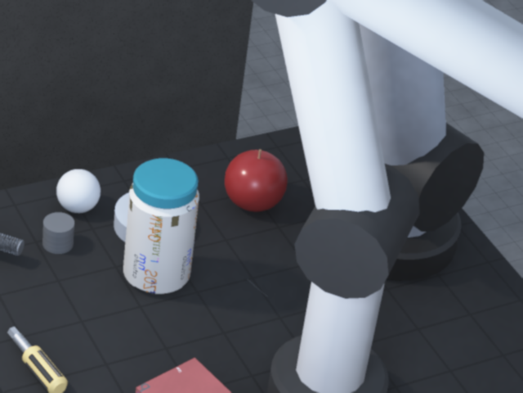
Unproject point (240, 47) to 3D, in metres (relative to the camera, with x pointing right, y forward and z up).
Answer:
(-0.026, 2.147, 0.189)

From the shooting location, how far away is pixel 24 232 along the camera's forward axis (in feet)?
5.36

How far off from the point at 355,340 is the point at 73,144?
30.91 inches

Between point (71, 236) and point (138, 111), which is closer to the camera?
point (71, 236)

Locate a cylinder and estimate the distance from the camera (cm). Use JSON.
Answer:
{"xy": [58, 232], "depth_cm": 160.0}

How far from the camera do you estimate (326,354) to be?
1.44 meters

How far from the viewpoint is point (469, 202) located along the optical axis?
2920 millimetres

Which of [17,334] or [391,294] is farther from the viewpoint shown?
[391,294]

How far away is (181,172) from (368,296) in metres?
0.24

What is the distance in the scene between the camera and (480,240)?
1.70 metres

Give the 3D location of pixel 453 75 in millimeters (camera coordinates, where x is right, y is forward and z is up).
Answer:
(144, 1268, 90)

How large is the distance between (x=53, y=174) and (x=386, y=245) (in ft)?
2.89

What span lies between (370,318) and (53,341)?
30.1 centimetres

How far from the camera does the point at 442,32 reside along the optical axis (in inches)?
48.78

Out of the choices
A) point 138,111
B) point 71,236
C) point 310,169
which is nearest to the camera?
point 310,169

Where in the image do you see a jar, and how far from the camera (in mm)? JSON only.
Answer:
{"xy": [161, 226], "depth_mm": 1529}

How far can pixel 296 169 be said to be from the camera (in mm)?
1760

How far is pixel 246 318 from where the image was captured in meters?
1.58

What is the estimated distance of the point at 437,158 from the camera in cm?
156.1
